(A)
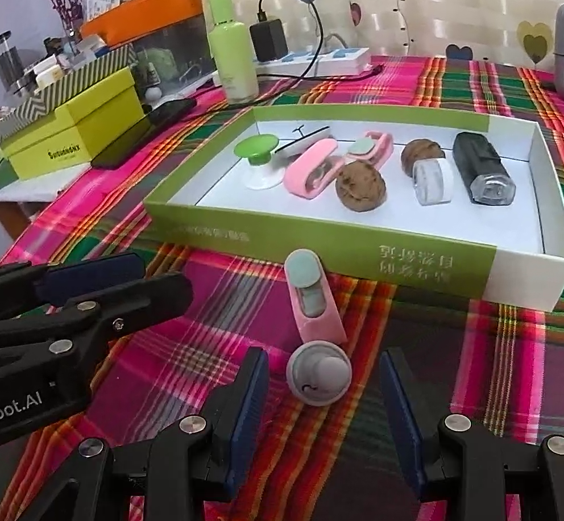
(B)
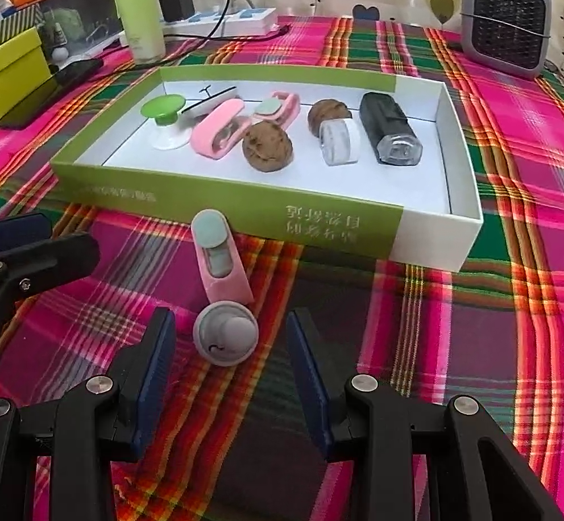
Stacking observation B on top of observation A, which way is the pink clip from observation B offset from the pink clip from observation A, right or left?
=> left
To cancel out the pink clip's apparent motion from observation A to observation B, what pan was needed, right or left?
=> left
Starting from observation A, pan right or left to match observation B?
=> right
